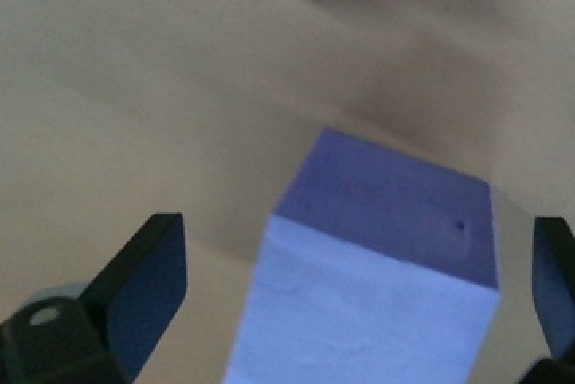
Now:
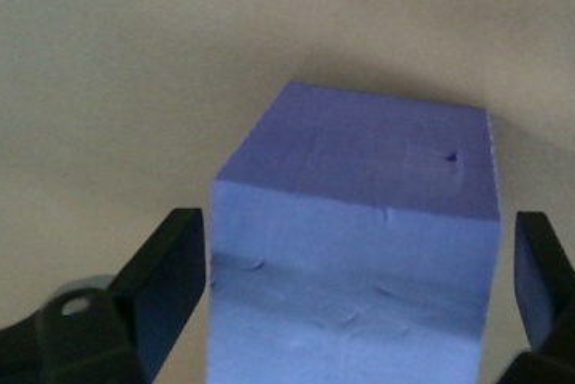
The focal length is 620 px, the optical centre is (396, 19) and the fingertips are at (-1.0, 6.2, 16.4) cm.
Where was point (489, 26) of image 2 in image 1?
[506, 112]
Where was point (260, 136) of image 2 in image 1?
[305, 178]
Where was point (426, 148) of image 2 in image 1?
[439, 213]
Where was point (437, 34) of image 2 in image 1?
[460, 112]
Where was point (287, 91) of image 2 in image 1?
[324, 137]
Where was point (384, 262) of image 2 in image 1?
[394, 306]
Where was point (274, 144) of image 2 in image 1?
[318, 188]
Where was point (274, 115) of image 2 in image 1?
[315, 160]
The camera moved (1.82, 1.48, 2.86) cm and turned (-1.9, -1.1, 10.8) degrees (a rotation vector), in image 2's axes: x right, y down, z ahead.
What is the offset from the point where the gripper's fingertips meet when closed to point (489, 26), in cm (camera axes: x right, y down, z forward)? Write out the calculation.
Match in image 1: (506, 112)
Lens distortion: small
Corrected for the turn = (506, 112) rotated by (1.9, 1.1, -10.8) degrees = (531, 68)
Parallax in x = 531 - 489 = 42 px
Pixels from centre = 531 - 396 = 135 px
Depth = (focal length × move right - pixels from centre × move ahead) / parallax = (620 × 1.82 - 135 × 2.86) / 42 = (1128.4 - 386.1) / 42 = 742.3 / 42 = 17.7 cm
Right of the camera = (x - centre x) × depth / focal length = (489 - 396) × 17.7 / 620 = 2.7 cm
Down from the camera = (y - centre y) × depth / focal length = (26 - 19) × 17.7 / 620 = 0.2 cm
From the fingertips = (right, down, depth) - fingertips = (2.7, 0.2, 17.7) - (-1.0, 6.2, 16.4) = (3.7, -6.0, 1.3) cm
If I closed now, would that point be between the fingertips? no
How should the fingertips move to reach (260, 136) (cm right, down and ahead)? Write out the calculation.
Match in image 1: (305, 178)
Lens distortion: small
Corrected for the turn = (305, 178) rotated by (1.9, 1.1, -10.8) degrees = (347, 169)
Parallax in x = 347 - 260 = 87 px
Pixels from centre = 347 - 396 = -49 px
Depth = (focal length × move right - pixels from centre × move ahead) / parallax = (620 × 1.82 - (-49) × 2.86) / 87 = (1128.4 - (-140.14)) / 87 = 1268.54 / 87 = 14.6 cm
Right of the camera = (x - centre x) × depth / focal length = (260 - 396) × 14.6 / 620 = -3.2 cm
Down from the camera = (y - centre y) × depth / focal length = (136 - 19) × 14.6 / 620 = 2.8 cm
From the fingertips = (right, down, depth) - fingertips = (-3.2, 2.8, 14.6) - (-1.0, 6.2, 16.4) = (-2.2, -3.4, -1.8) cm
If I closed now, would that point be between the fingertips? no
